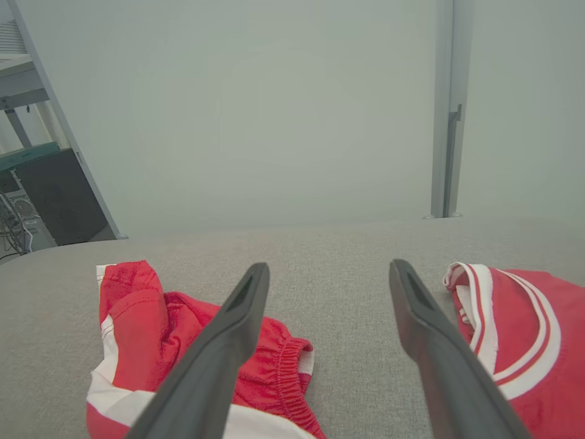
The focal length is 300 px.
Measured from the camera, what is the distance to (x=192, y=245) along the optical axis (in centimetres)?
51.5

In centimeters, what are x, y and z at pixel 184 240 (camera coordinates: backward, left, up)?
(-54.8, 18.8, -3.8)

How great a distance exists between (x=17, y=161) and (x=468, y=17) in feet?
5.846

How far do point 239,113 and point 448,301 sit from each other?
0.664m

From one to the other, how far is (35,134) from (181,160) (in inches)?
65.23

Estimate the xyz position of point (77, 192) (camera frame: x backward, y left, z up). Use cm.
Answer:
(-176.3, 117.0, 14.3)

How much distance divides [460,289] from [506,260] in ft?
0.398

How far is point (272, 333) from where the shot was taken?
24.3 centimetres

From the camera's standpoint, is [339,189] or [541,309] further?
[339,189]

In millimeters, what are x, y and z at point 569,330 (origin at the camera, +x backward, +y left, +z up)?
(-189, -201, -80)

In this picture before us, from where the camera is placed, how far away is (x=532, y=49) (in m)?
0.575

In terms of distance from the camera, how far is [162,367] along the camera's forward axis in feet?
0.758

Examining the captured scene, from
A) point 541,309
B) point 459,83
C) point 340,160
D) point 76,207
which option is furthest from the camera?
point 76,207

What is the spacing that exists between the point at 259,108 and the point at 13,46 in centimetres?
88.9

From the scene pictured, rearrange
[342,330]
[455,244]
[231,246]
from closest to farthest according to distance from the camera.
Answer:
[342,330] < [455,244] < [231,246]

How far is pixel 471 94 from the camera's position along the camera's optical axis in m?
0.636

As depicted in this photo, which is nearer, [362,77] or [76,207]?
[362,77]

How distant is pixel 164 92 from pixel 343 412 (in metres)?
0.822

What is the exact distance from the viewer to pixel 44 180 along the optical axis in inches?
61.38

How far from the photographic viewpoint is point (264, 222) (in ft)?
2.904

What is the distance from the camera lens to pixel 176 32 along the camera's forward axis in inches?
28.78

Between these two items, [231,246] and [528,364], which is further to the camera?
[231,246]

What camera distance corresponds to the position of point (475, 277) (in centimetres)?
24.1
